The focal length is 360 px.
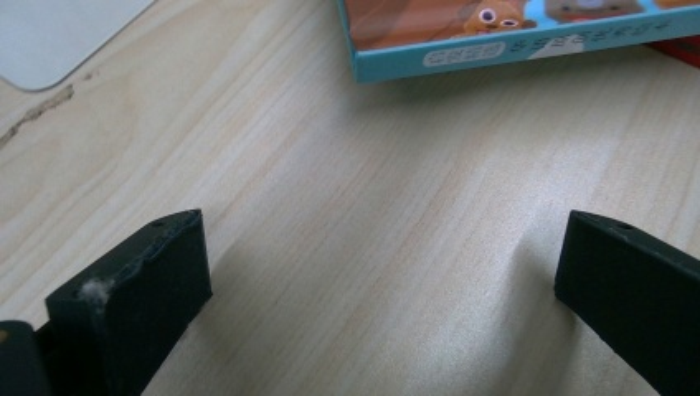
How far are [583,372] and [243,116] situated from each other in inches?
4.75

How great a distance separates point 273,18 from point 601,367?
150 mm

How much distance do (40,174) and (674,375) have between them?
0.163 m

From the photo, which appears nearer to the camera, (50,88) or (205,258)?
(205,258)

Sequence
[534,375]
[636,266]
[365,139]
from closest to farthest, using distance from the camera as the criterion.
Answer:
[636,266] < [534,375] < [365,139]

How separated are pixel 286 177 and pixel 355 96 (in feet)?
0.120

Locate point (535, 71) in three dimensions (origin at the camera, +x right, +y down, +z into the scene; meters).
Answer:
(0.065, -0.044, 0.124)

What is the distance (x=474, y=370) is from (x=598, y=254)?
0.041m

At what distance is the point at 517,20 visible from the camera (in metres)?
0.086

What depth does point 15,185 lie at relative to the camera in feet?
0.356

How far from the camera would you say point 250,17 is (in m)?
0.134

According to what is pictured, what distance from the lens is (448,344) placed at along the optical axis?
9.2 cm

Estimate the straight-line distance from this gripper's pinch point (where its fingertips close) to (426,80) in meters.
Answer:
0.052

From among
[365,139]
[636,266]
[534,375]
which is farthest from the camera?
[365,139]

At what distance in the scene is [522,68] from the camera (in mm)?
125

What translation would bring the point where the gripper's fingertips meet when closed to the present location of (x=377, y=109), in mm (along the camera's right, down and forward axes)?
(-1, -37, 5)

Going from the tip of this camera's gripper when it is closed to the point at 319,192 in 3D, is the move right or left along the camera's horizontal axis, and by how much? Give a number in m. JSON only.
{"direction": "left", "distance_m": 0.019}

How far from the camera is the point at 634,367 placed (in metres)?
0.068

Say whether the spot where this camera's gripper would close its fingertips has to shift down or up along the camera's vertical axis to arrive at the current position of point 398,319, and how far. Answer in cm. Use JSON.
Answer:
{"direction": "down", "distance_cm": 2.4}

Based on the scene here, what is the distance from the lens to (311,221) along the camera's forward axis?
0.341 feet

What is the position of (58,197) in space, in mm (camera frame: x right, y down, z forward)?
(-88, 0, 107)

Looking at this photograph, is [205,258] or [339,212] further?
[339,212]

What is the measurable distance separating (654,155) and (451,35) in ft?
0.266

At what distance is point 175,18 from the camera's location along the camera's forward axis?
5.26 inches

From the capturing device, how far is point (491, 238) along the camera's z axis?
102 mm

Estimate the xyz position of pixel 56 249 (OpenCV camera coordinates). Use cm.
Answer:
(-8.3, 1.5, 10.1)

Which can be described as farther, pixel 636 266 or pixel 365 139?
pixel 365 139
